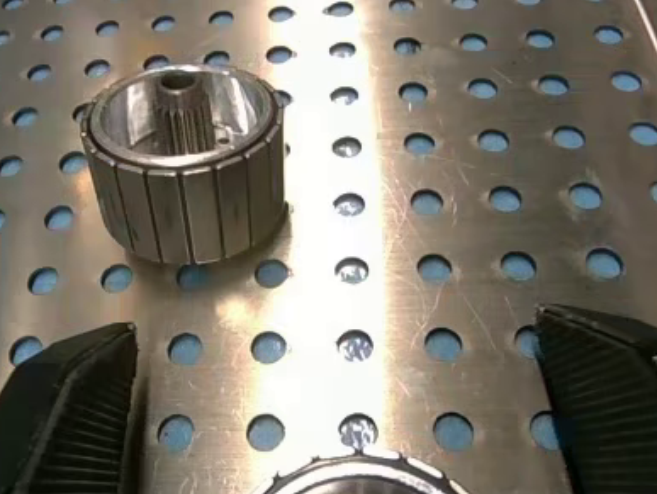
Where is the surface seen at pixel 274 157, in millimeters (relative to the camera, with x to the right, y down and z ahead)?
(-9, -16, 116)

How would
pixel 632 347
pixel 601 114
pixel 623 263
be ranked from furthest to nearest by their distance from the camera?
pixel 601 114 → pixel 623 263 → pixel 632 347

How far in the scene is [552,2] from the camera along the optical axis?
169 millimetres

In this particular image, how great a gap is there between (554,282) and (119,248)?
0.272ft

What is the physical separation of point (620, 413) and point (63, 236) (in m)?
0.105

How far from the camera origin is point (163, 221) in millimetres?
113

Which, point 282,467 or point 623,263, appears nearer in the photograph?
point 282,467

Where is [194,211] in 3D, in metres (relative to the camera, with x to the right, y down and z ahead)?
(-0.023, -0.006, 0.111)

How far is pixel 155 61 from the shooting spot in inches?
6.50

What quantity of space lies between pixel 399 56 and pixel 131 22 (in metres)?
0.071

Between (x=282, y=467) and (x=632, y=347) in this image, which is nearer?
(x=632, y=347)

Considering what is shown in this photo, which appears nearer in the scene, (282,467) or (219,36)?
(282,467)

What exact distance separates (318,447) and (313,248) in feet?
0.127

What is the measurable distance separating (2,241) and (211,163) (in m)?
0.056

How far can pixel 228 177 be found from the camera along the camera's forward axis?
10.9cm

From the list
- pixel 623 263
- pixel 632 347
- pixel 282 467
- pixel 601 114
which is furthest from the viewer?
pixel 601 114

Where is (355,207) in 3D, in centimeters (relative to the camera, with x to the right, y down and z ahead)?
(0.5, -0.8, 13.5)

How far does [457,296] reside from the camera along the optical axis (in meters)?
0.123

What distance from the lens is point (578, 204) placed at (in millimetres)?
135

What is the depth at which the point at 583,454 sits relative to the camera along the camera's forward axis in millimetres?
91

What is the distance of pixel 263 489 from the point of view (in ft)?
0.287

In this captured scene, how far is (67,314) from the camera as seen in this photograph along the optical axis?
123 millimetres

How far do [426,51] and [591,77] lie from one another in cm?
3.7
